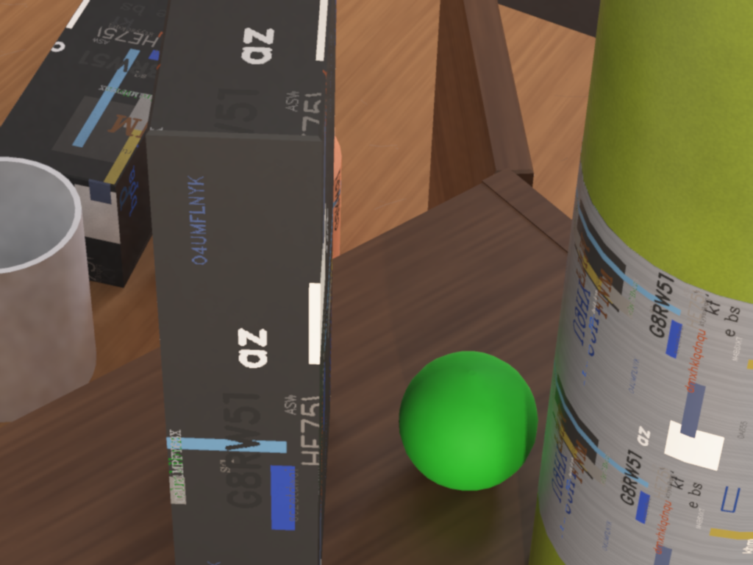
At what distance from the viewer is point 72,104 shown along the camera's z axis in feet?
3.46

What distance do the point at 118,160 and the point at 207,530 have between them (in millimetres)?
541

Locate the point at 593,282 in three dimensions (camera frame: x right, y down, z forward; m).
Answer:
(0.049, 0.000, 0.449)

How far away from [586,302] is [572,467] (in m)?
0.05

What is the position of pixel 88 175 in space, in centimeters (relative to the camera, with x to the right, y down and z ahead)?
(-14.5, -5.4, 101.4)

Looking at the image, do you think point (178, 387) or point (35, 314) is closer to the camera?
point (178, 387)

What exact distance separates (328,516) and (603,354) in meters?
0.14

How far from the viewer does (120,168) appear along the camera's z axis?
1.02 metres

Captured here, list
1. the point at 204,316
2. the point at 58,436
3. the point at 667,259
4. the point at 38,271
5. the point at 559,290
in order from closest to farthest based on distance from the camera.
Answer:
the point at 667,259 < the point at 204,316 < the point at 58,436 < the point at 559,290 < the point at 38,271

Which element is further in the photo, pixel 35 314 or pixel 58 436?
pixel 35 314

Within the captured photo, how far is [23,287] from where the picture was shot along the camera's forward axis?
3.055 ft

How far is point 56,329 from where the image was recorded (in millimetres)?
962

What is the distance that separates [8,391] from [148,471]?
40.7cm

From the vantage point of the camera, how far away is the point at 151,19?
1109mm

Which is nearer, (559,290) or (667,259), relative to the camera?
(667,259)

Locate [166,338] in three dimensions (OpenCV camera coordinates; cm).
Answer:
(-4.8, 1.3, 45.6)

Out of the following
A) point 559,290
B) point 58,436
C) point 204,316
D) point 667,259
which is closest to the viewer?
point 667,259

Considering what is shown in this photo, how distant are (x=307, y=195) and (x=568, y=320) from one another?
3.20 inches

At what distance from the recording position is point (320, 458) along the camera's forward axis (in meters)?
0.50

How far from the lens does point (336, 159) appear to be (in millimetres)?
1005

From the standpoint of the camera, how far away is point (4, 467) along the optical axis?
58.3cm

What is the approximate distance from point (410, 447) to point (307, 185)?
16.0cm

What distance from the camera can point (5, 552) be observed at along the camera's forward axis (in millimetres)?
561
